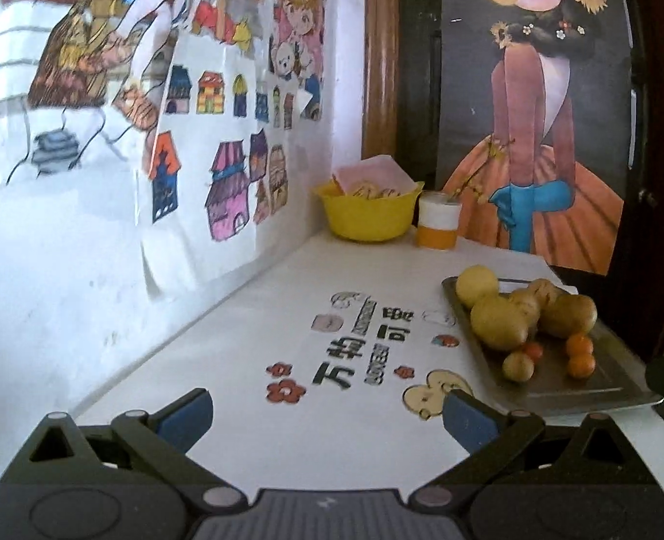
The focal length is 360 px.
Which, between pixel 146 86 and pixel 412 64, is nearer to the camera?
pixel 146 86

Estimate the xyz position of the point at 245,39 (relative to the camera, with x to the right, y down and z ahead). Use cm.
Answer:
(-10.3, -28.6, 36.9)

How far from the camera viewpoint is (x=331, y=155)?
2.605 feet

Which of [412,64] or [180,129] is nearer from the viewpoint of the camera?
[180,129]

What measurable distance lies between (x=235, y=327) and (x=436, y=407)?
0.215 metres

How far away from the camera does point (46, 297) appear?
188 mm

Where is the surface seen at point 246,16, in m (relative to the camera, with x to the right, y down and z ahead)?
(-0.103, -0.318, 0.357)

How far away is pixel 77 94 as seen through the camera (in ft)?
0.600

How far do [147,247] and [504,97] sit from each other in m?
0.947

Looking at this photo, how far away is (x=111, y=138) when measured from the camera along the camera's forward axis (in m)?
0.226

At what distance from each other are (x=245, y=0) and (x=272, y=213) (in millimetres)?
304

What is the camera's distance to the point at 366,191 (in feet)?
2.027

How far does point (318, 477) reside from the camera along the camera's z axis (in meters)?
0.191

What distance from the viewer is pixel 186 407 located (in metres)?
0.109

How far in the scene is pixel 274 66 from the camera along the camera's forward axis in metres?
0.463

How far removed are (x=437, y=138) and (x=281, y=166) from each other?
574 mm

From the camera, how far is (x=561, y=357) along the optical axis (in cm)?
31.8

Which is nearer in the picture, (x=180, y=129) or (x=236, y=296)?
(x=180, y=129)

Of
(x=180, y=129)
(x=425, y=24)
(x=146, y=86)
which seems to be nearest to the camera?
(x=146, y=86)

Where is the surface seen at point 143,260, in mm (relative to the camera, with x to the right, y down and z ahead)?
(-164, -12, 283)

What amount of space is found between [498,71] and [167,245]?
94.4 centimetres

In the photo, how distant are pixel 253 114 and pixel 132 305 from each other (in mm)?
262

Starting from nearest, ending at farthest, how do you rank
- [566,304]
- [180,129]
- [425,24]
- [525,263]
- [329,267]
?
[180,129] < [566,304] < [329,267] < [525,263] < [425,24]
